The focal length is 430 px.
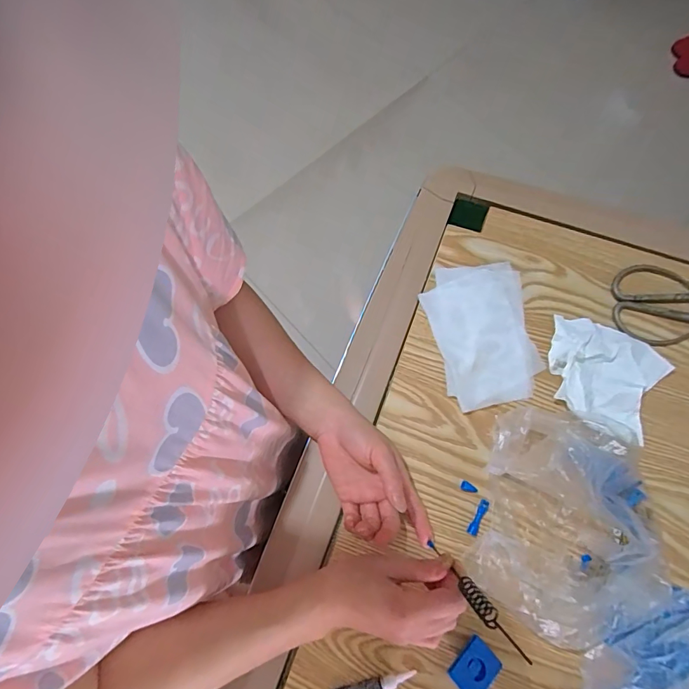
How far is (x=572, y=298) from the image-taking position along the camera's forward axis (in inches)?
20.22

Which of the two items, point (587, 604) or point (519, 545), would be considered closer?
point (587, 604)

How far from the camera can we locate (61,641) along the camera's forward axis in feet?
0.730

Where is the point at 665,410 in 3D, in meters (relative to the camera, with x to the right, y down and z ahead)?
(0.346, 0.072, 0.479)

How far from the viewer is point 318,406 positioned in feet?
1.421

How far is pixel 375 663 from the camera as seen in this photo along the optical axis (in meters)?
0.388

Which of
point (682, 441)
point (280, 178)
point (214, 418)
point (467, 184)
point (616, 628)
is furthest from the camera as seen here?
point (280, 178)

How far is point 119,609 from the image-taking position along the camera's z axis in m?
0.250

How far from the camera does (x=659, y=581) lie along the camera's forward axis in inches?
15.23

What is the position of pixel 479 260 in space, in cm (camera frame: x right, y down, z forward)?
(16.0, -9.9, 52.9)

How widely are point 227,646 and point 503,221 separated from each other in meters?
0.534

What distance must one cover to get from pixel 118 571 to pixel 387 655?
275 millimetres

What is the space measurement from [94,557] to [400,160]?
1.730 m

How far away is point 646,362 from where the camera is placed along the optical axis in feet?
1.566

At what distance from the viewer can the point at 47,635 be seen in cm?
21.4

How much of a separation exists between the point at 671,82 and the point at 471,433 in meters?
2.102

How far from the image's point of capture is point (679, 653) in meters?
0.348

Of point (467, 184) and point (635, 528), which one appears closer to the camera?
point (635, 528)

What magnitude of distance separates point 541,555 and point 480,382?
17.9 centimetres

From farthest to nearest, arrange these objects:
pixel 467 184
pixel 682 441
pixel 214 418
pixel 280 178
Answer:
pixel 280 178, pixel 467 184, pixel 682 441, pixel 214 418

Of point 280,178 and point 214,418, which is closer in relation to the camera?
point 214,418

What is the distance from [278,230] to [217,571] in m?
1.539

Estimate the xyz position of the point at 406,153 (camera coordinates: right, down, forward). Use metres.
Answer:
(0.232, -0.724, 1.708)
